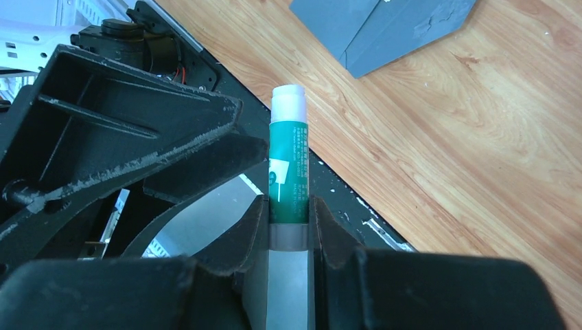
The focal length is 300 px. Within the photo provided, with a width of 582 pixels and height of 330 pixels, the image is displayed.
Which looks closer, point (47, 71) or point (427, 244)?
point (47, 71)

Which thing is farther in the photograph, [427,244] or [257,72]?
[257,72]

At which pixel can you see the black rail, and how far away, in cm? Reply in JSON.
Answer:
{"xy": [384, 234], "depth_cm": 41.1}

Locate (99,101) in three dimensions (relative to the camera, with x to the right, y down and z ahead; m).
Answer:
(-0.085, -0.028, 0.132)

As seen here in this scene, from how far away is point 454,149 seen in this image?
335 millimetres

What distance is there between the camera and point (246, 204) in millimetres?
520

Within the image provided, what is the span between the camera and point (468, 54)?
0.984 ft

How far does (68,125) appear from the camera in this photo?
5.10 inches

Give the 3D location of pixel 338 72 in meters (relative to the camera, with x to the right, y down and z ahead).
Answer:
(0.064, -0.114, 0.371)

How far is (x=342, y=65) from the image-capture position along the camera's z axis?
36.4 cm

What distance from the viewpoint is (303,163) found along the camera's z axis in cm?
13.8

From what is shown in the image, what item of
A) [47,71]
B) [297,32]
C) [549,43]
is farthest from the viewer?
[297,32]

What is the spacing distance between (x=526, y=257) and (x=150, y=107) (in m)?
0.41

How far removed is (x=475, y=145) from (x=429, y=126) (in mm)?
52

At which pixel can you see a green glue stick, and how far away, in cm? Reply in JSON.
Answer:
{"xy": [288, 165], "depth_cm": 13.5}

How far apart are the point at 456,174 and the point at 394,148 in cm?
7.5

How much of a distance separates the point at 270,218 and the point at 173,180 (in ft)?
0.26

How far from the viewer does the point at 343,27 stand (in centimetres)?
34.9

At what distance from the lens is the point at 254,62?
0.42 metres
